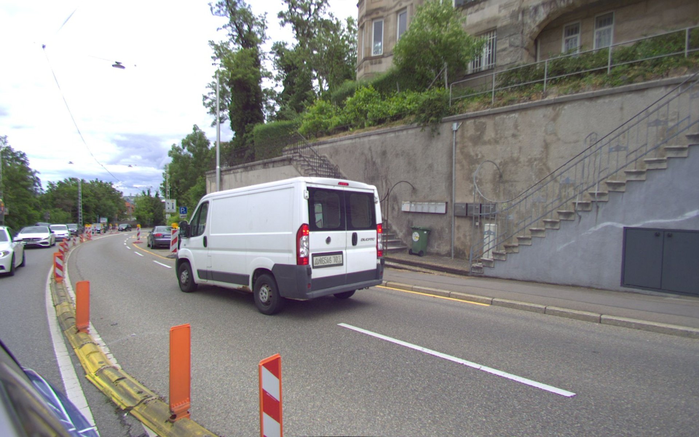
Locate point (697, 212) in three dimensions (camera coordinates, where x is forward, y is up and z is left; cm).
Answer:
(607, 8, -591)

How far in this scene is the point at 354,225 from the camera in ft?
16.3

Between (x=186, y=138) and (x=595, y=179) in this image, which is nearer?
(x=595, y=179)

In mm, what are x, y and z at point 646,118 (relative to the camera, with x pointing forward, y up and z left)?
(7135, 1884, -5936)

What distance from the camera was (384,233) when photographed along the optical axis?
553cm

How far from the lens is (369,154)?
44.9ft

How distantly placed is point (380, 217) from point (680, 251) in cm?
515

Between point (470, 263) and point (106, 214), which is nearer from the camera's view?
point (470, 263)

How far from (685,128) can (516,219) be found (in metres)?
3.75

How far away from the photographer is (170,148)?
2746 cm

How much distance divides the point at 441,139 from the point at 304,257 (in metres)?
7.58

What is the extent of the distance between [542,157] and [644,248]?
3.26 meters

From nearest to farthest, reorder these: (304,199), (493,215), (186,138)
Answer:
(304,199)
(493,215)
(186,138)

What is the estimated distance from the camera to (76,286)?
27.5ft

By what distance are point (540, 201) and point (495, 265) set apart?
2.14 meters

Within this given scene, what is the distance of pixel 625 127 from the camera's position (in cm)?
795

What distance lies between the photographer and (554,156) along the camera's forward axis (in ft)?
29.3

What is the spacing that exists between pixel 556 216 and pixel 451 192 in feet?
12.2

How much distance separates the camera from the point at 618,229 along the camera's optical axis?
6879mm

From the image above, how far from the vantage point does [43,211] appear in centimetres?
5407

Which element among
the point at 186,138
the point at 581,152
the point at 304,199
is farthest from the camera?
the point at 186,138

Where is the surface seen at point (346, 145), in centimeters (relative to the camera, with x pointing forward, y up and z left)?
(1475, 282, -7)

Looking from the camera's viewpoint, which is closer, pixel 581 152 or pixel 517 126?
pixel 581 152
